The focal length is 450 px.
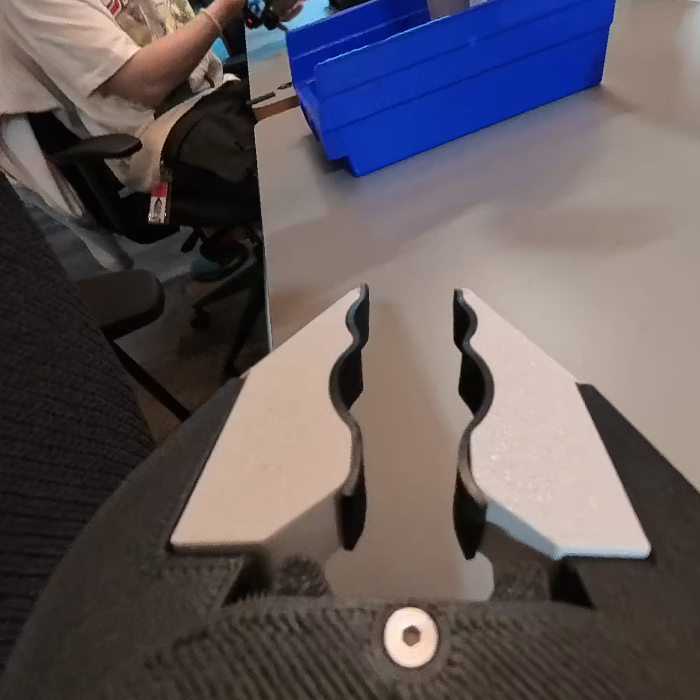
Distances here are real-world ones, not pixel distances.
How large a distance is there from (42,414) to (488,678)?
213 millimetres

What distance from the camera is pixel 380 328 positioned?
0.269m

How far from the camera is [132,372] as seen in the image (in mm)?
1083

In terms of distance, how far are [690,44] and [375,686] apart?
1.975 ft

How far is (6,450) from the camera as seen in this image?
191 millimetres

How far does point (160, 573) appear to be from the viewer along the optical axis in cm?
6.6

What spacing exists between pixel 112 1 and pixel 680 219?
1.179 m

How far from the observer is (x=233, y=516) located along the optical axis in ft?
0.234

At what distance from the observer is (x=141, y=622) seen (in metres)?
0.061

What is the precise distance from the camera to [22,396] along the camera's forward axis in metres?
0.203

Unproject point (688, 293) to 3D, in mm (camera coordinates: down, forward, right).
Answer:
(-30, 205, 177)

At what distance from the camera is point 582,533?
0.061 m

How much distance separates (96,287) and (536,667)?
420 millimetres

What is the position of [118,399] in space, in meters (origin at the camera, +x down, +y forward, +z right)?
(0.023, 0.253, -0.115)

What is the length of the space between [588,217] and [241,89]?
3.136 feet

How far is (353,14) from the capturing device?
1.629 ft

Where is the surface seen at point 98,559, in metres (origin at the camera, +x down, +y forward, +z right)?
(0.028, 0.068, -0.033)
